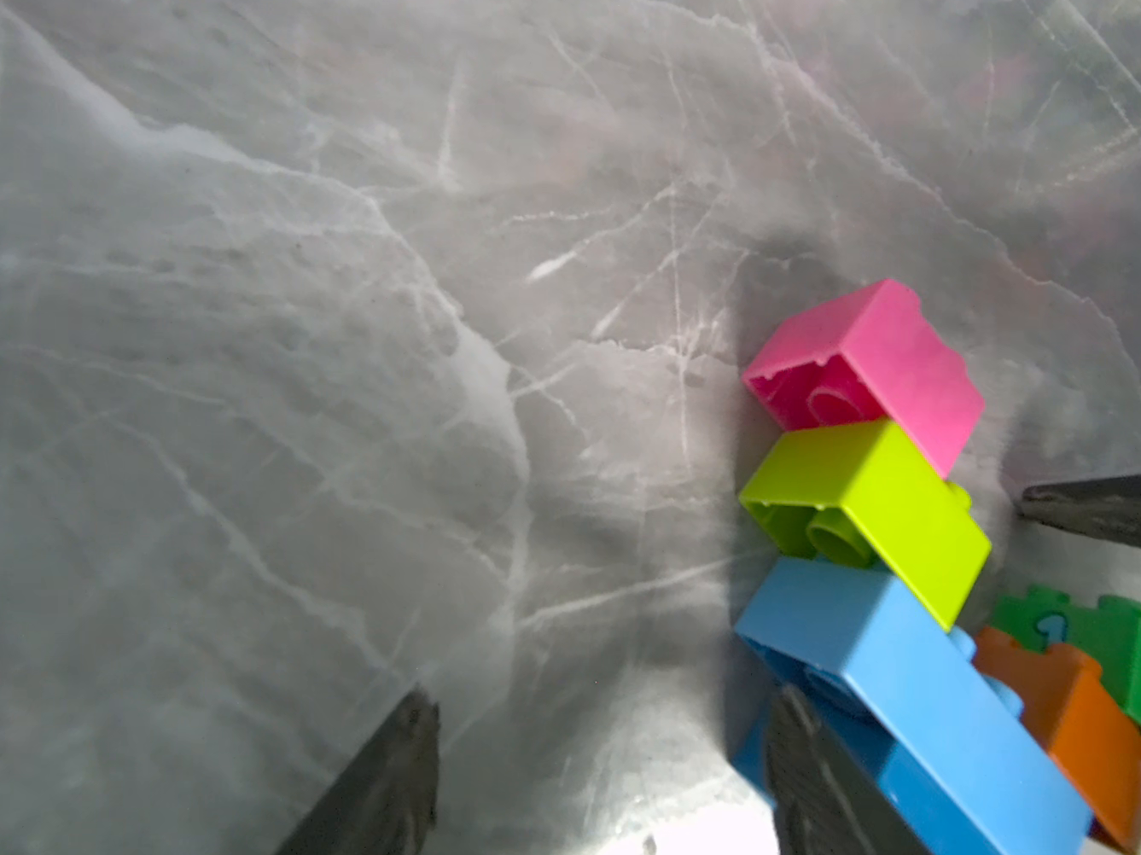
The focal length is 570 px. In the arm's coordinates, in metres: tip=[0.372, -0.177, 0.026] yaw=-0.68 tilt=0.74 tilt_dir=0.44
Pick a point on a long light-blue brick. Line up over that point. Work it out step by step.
Long light-blue brick: pixel (930, 712)
Going straight down, the gripper lands at: (592, 697)
Error right in the picture ≈ 0.045 m
Error up in the picture ≈ 0.002 m
Picture right, in the arm's axes = (cos(yaw), sin(yaw)) = (cos(-0.68), sin(-0.68)) = (0.778, -0.629)
Picture up, in the arm's axes = (-sin(yaw), cos(yaw)) = (0.629, 0.778)
Move = error right × picture right + error up × picture up = 0.045 × (0.778, -0.629) + 0.002 × (0.629, 0.778) = (0.036, -0.027) m
Target = tip + move = (0.372, -0.177) + (0.036, -0.027) = (0.408, -0.204) m
Distance to move = √(0.036² + (-0.027)²) = 0.045 m
Lined up before moving (within 0.02 m)? 0.045 ≥ 0.02, so no
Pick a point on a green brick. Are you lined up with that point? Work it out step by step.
Green brick: pixel (1135, 659)
Going straight down, the gripper lands at: (592, 697)
Error right in the picture ≈ 0.101 m
Error up in the picture ≈ 0.004 m
Picture right, in the arm's axes = (cos(yaw), sin(yaw)) = (cos(-0.68), sin(-0.68)) = (0.778, -0.629)
Picture up, in the arm's axes = (-sin(yaw), cos(yaw)) = (0.629, 0.778)
Move = error right × picture right + error up × picture up = 0.101 × (0.778, -0.629) + 0.004 × (0.629, 0.778) = (0.081, -0.060) m
Target = tip + move = (0.372, -0.177) + (0.081, -0.060) = (0.453, -0.237) m
Distance to move = √(0.081² + (-0.060)²) = 0.101 m
Lined up (within 0.02 m)? 0.101 ≥ 0.02, so no
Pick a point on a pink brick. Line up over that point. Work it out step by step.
Pink brick: pixel (877, 367)
Going straight down, the gripper lands at: (592, 697)
Error right in the picture ≈ 0.041 m
Error up in the picture ≈ 0.054 m
Picture right, in the arm's axes = (cos(yaw), sin(yaw)) = (cos(-0.68), sin(-0.68)) = (0.778, -0.629)
Picture up, in the arm's axes = (-sin(yaw), cos(yaw)) = (0.629, 0.778)
Move = error right × picture right + error up × picture up = 0.041 × (0.778, -0.629) + 0.054 × (0.629, 0.778) = (0.066, 0.016) m
Target = tip + move = (0.372, -0.177) + (0.066, 0.016) = (0.438, -0.161) m
Distance to move = √(0.066² + 0.016²) = 0.068 m
Lined up before moving (within 0.02 m)? 0.068 ≥ 0.02, so no
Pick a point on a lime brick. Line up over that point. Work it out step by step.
Lime brick: pixel (877, 509)
Going straight down, the gripper lands at: (592, 697)
Error right in the picture ≈ 0.038 m
Error up in the picture ≈ 0.031 m
Picture right, in the arm's axes = (cos(yaw), sin(yaw)) = (cos(-0.68), sin(-0.68)) = (0.778, -0.629)
Picture up, in the arm's axes = (-sin(yaw), cos(yaw)) = (0.629, 0.778)
Move = error right × picture right + error up × picture up = 0.038 × (0.778, -0.629) + 0.031 × (0.629, 0.778) = (0.049, 0.000) m
Target = tip + move = (0.372, -0.177) + (0.049, 0.000) = (0.421, -0.177) m
Distance to move = √(0.049² + 0.000²) = 0.049 m
Lined up before moving (within 0.02 m)? 0.049 ≥ 0.02, so no
